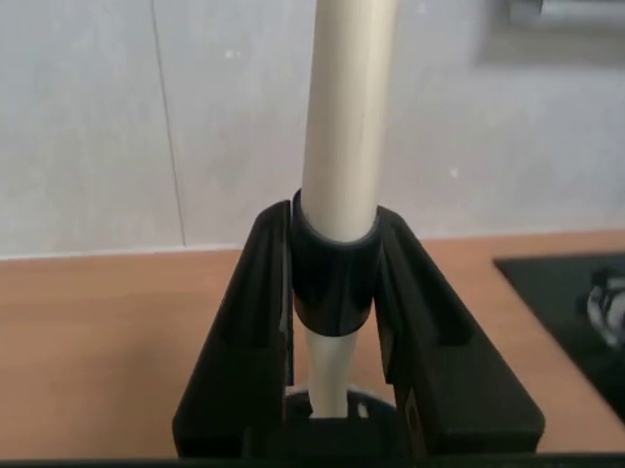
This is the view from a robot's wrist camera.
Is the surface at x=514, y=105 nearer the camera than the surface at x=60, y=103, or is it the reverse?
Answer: the surface at x=60, y=103
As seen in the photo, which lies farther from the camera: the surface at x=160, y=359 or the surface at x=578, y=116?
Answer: the surface at x=578, y=116
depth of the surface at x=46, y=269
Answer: 0.501 meters
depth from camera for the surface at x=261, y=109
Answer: 0.452 meters
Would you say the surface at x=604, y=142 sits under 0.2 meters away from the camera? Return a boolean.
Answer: false
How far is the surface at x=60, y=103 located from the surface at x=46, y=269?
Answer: 0.208 meters
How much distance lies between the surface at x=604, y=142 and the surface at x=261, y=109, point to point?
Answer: 0.440 meters
